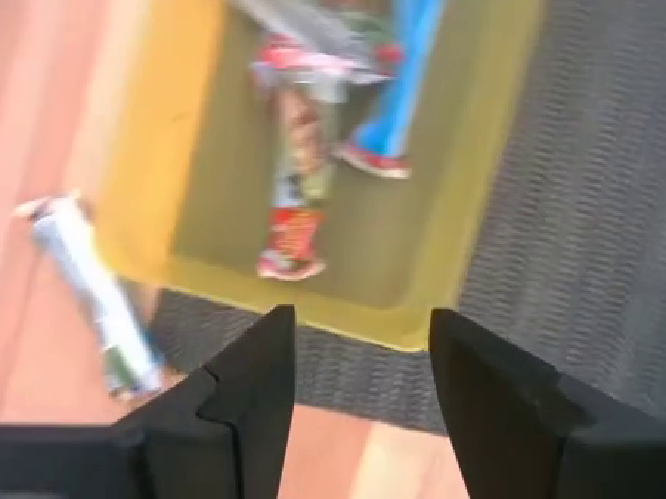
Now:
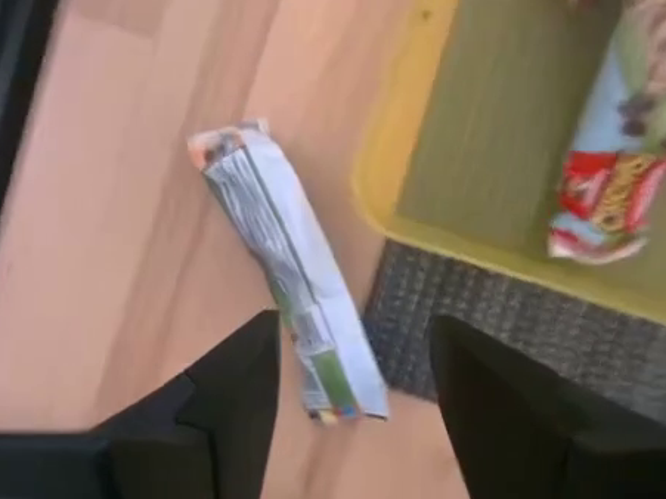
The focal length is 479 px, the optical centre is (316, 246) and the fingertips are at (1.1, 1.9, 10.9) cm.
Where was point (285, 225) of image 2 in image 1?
[86, 267]
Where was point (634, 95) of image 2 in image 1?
[289, 173]
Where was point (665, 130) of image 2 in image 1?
[312, 194]
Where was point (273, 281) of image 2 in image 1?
[83, 310]
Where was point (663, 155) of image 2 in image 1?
[317, 209]
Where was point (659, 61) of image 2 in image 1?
[300, 152]
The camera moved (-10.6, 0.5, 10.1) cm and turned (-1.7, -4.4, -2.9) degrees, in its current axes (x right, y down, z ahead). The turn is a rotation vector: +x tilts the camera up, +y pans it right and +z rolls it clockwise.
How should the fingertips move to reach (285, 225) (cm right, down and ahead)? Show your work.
Match in image 1: (86, 267)
Lens distortion: small
Without the rotation = (86, 267) rotated by (1.7, 4.4, 2.9) degrees = (129, 242)
Shift in x = 129 − 285 = -156 px
Pixels from centre = 129 − 316 = -187 px
Depth = (focal length × move right − pixels from centre × move ahead) ÷ shift = (479 × (-10.6) − (-187) × 10.1) ÷ (-156) = (-5077.4 − (-1888.7)) ÷ (-156) = -3188.7 ÷ (-156) = 20.4 cm
Right of the camera = (x − centre x) × depth ÷ focal length = (285 − 316) × 20.4 ÷ 479 = -1.3 cm
Down from the camera = (y − centre y) × depth ÷ focal length = (225 − 246) × 20.4 ÷ 479 = -0.9 cm
Offset = (right, down, depth) − fingertips = (-1.3, -0.9, 20.4) − (1.1, 1.9, 10.9) = (-2.4, -2.8, 9.5) cm
Would the fingertips close on that exact spot? no
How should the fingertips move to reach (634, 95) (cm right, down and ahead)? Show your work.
Match in image 1: (289, 173)
Lens distortion: small
Without the rotation = (289, 173) rotated by (1.7, 4.4, 2.9) degrees = (330, 158)
Shift in x = 330 − 634 = -304 px
Pixels from centre = 330 − 316 = 14 px
Depth = (focal length × move right − pixels from centre × move ahead) ÷ shift = (479 × (-10.6) − 14 × 10.1) ÷ (-304) = (-5077.4 − 141.4) ÷ (-304) = -5218.8 ÷ (-304) = 17.2 cm
Right of the camera ≈ 11.6 cm
Down from the camera ≈ -5.5 cm
Offset = (right, down, depth) − fingertips = (11.6, -5.5, 17.2) − (1.1, 1.9, 10.9) = (10.5, -7.4, 6.3) cm
Would the fingertips close on that exact spot? no
